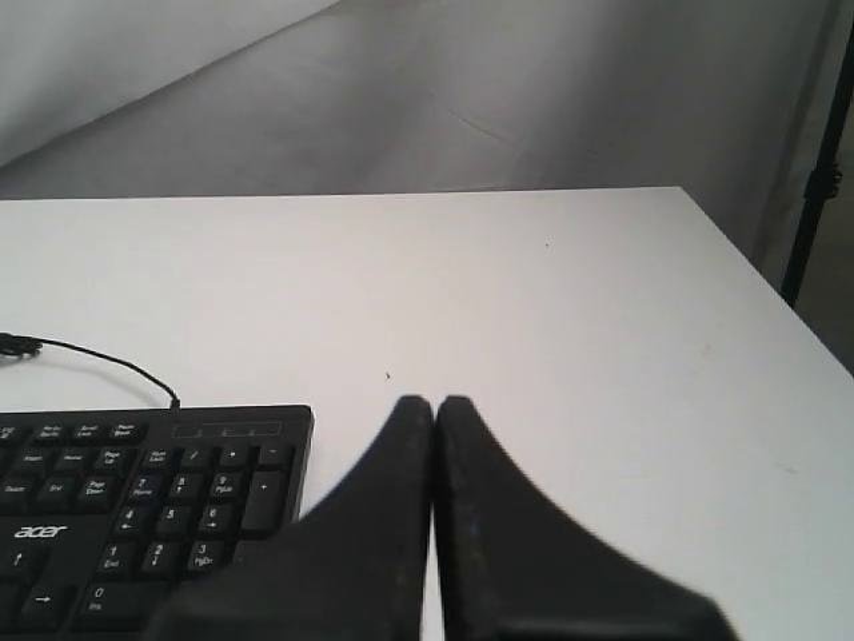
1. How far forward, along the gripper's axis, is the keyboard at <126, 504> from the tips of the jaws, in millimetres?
161
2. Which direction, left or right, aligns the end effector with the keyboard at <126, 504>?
left
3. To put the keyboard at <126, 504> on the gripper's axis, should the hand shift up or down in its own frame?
down
